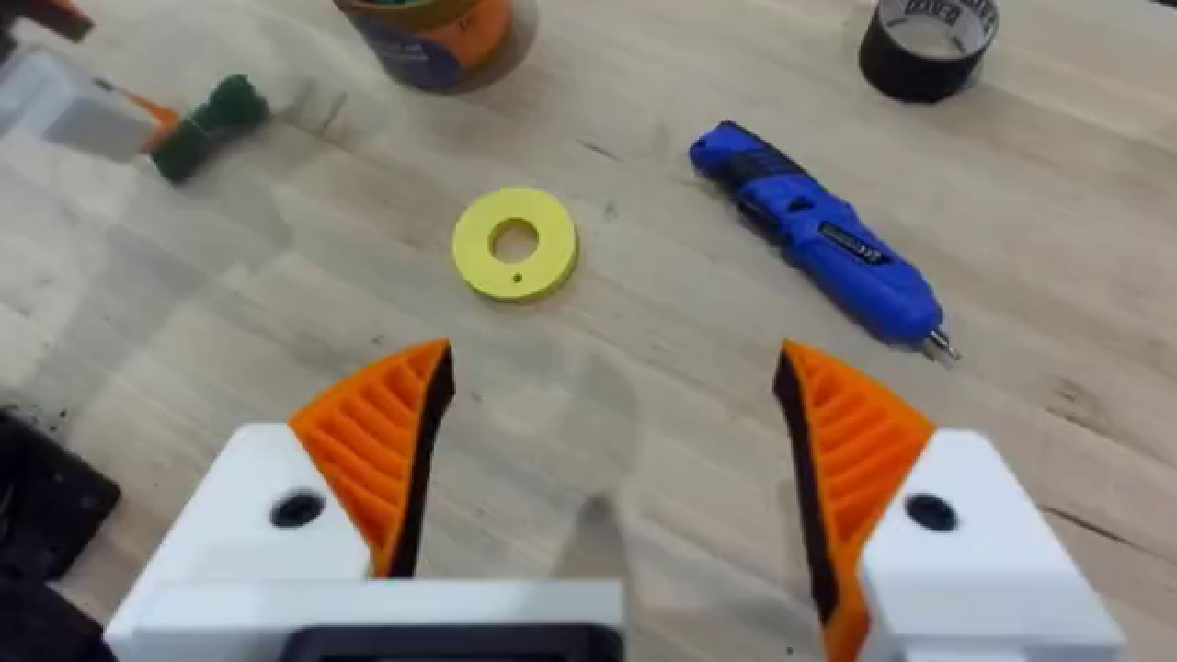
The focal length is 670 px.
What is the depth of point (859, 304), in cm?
43.3
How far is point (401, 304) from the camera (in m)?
0.490
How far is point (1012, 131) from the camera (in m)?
0.503
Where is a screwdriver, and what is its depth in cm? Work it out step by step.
Position in the image: (799, 214)
Endpoints: (713, 131), (947, 355)
Size in pixels = √((947 - 713)² + (355 - 131)²) = 324 px
True size ≈ 22.1 cm
Depth = focal length × true size / size in pixels = 670 × 22.1 / 324 = 45.7 cm
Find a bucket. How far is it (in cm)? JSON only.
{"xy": [434, 37], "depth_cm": 48.7}
